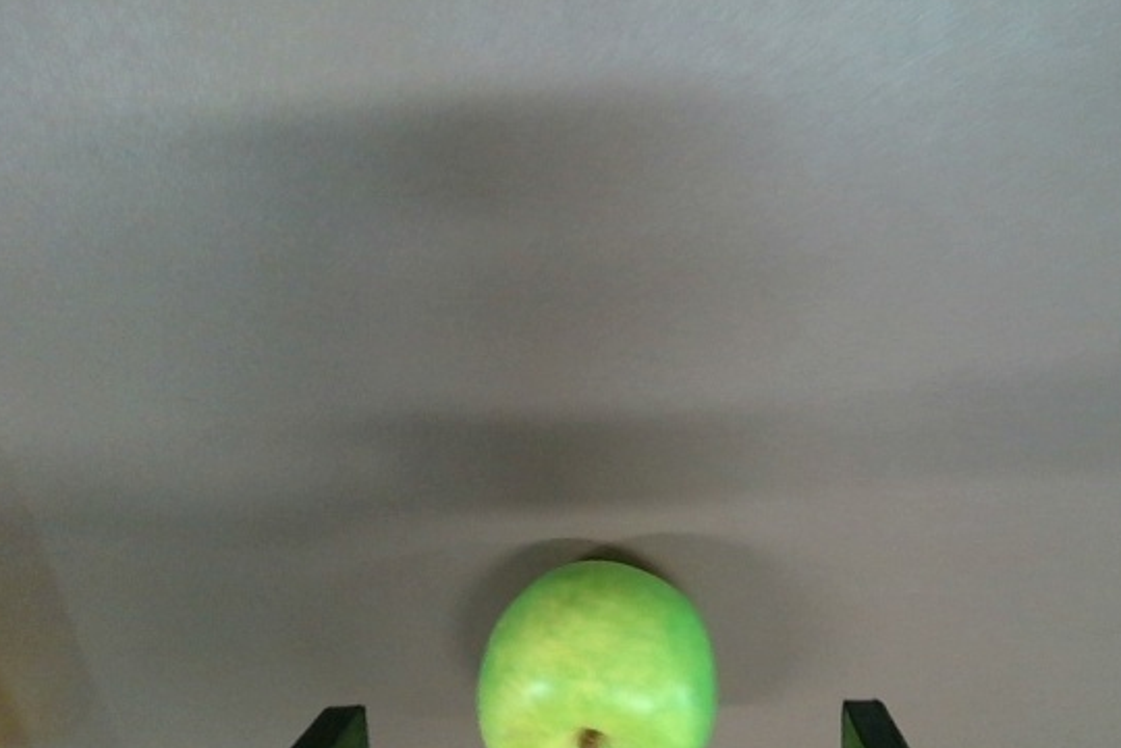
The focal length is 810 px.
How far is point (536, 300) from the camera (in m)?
0.263
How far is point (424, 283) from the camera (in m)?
0.262
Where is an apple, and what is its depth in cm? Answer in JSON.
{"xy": [596, 682], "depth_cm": 24.7}
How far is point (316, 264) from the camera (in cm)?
26.1
